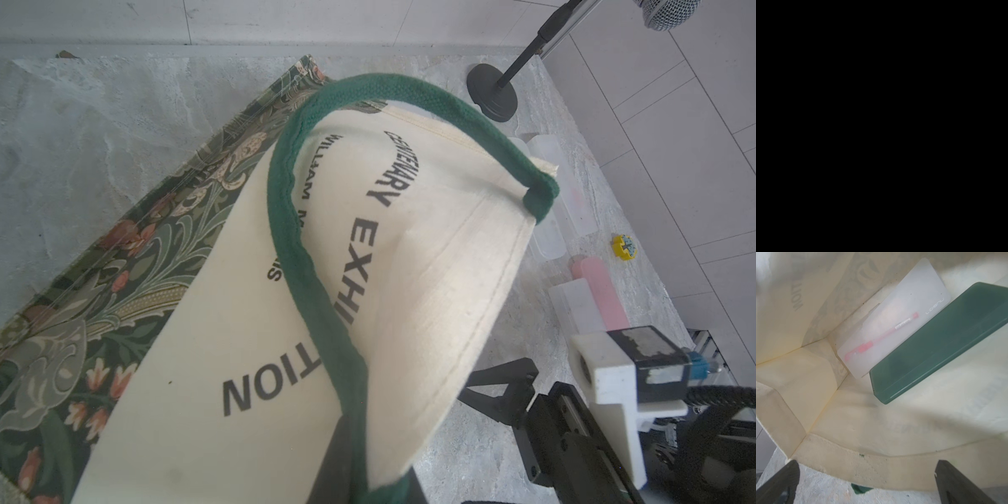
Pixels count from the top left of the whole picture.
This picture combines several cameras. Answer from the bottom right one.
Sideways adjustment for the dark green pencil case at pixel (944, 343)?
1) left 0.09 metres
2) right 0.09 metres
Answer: 2
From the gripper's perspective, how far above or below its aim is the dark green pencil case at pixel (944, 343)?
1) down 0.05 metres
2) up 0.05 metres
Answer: 2
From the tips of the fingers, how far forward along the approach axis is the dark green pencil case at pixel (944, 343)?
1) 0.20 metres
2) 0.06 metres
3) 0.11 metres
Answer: 3
